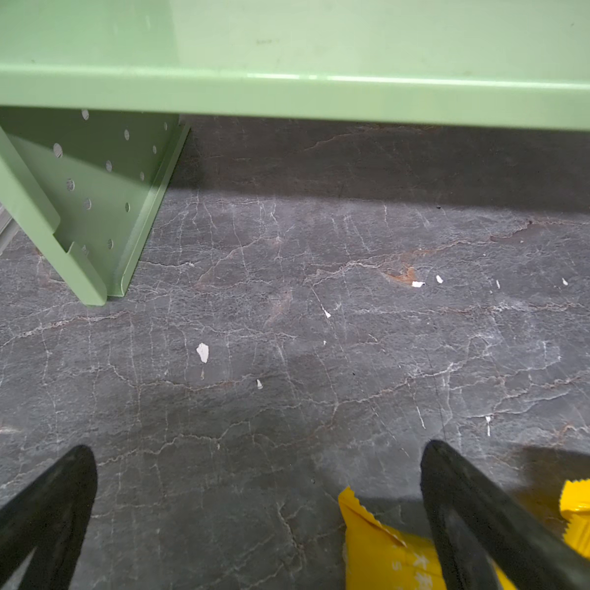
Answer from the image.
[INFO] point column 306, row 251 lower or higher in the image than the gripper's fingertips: higher
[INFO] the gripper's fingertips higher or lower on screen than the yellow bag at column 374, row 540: higher
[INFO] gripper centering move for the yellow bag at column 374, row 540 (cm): 4.0 right / 3.9 down
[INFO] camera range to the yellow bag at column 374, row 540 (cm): 11.5
